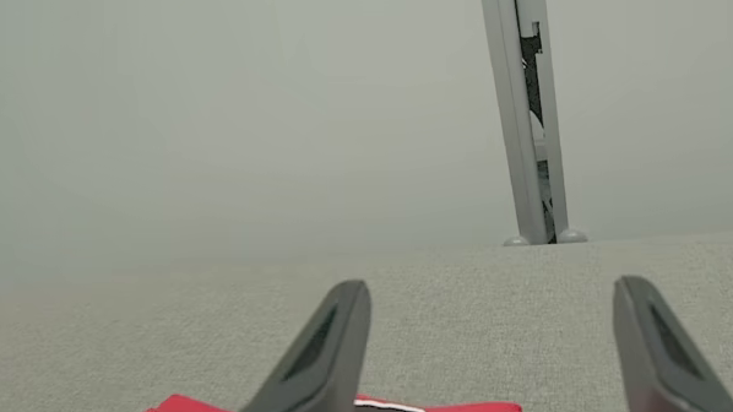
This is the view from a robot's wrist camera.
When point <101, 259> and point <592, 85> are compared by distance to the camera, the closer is point <592, 85>.
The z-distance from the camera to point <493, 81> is 26.9in.
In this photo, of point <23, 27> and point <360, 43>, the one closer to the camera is point <360, 43>.
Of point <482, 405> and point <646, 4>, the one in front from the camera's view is point <482, 405>.
